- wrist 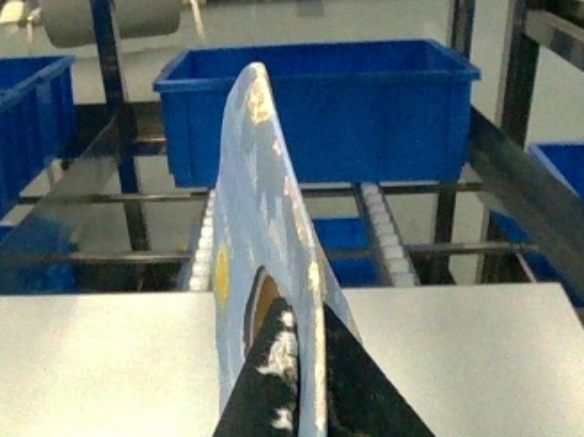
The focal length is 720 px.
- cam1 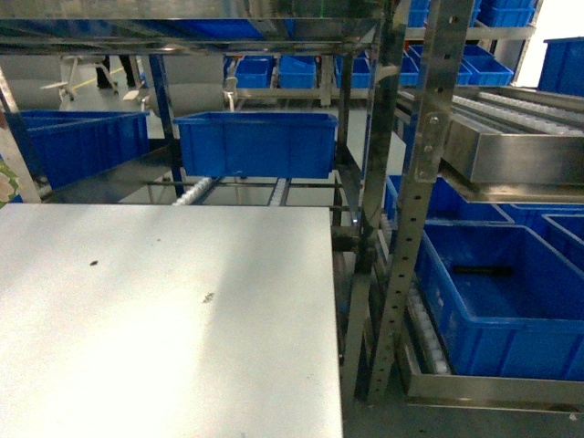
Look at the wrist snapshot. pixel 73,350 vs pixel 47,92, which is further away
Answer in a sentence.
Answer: The more distant is pixel 47,92.
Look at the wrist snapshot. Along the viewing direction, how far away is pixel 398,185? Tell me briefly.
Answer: 112.7 centimetres, roughly.
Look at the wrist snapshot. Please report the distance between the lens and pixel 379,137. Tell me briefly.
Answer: About 103.2 centimetres.
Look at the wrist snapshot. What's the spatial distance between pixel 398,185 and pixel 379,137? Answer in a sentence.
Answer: I'd say 12.1 centimetres.
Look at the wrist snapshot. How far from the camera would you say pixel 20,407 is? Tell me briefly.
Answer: 56.3 centimetres.
